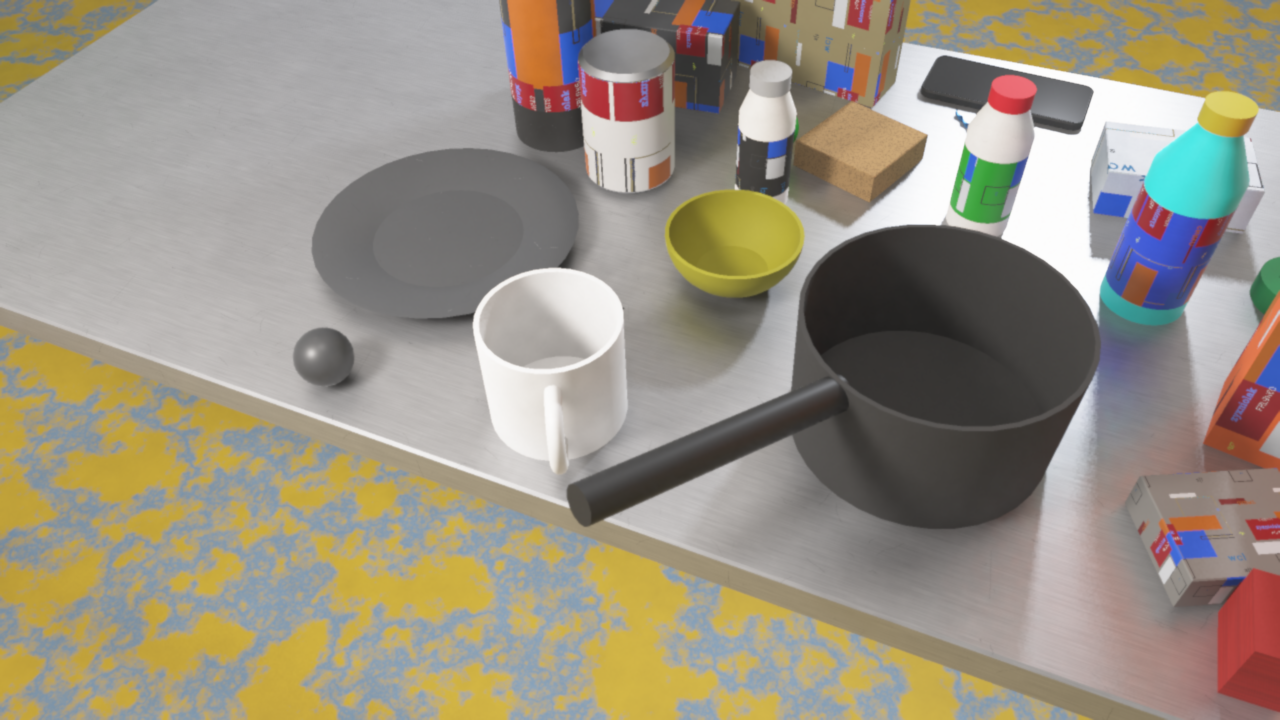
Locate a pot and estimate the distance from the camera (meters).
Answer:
(914, 357), 0.681 meters

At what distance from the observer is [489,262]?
758 mm

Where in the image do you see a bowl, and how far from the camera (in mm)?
(734, 242), 765 mm

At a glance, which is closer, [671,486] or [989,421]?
[671,486]

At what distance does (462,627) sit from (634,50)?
0.861 meters

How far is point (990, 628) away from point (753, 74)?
41.2 cm

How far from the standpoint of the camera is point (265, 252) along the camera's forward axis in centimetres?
77.9

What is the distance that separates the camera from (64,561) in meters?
1.424

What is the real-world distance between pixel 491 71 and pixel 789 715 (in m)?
0.842

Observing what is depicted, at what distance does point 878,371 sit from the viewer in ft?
2.208

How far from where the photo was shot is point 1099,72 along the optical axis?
223.7 centimetres

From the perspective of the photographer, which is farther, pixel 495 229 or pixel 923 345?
pixel 495 229

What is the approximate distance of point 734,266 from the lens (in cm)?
74.9

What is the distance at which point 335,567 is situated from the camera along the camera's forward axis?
1.407 meters

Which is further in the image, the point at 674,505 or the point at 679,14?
the point at 679,14

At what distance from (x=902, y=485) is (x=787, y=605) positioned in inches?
3.85

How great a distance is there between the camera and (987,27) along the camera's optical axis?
2.384 m

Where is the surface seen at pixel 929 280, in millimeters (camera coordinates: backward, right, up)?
(-664, 192, 53)

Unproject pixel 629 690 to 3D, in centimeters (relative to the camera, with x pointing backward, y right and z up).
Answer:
(-127.3, -1.3, -42.1)
